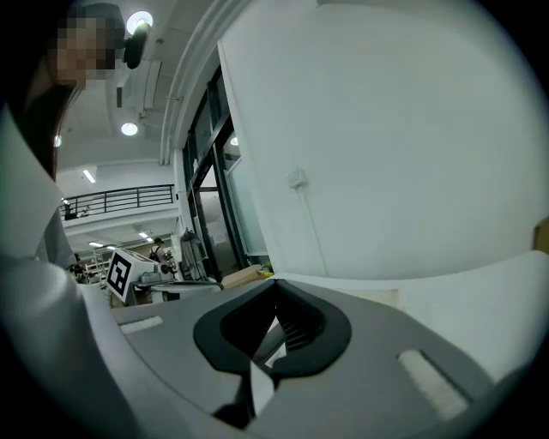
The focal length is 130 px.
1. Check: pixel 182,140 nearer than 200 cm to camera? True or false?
False
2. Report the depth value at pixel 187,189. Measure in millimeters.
3706 mm
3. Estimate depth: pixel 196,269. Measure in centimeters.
281.7 cm
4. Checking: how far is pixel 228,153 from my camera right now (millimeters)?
1947 mm
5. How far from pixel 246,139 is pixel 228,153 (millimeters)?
1276 mm
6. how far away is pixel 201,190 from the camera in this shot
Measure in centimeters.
316.2 cm
